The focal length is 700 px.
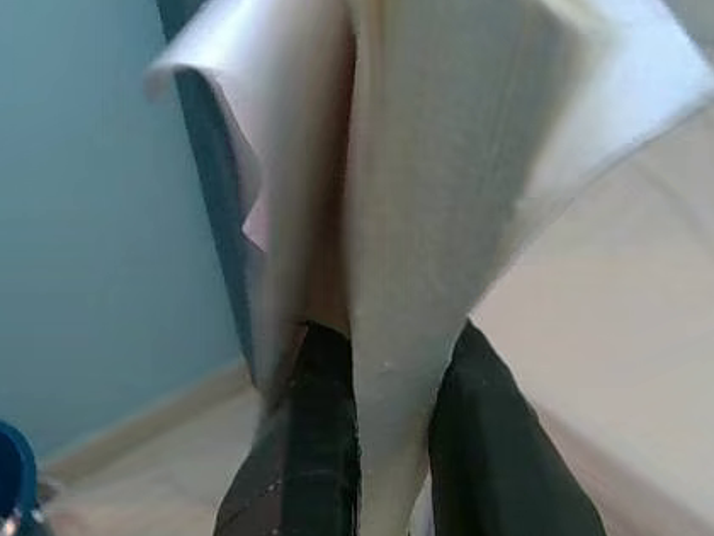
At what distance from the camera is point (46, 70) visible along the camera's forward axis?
87.3 cm

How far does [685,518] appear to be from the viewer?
1.862 feet

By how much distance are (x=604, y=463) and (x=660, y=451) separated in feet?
0.153

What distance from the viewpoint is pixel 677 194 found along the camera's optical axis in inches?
35.87

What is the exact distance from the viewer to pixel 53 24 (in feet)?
2.812

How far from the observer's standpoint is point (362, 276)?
7.4cm

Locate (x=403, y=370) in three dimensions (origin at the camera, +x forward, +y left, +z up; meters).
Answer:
(0.076, -0.005, -0.011)

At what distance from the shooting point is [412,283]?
0.072 meters

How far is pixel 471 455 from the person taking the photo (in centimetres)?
6.8

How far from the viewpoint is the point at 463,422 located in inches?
2.78

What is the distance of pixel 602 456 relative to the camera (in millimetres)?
616

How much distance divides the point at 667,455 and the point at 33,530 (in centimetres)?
72.5

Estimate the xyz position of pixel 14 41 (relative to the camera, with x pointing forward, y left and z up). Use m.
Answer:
(0.839, 0.427, 0.282)

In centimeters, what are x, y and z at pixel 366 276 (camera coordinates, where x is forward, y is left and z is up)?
(7.3, -0.1, -0.1)
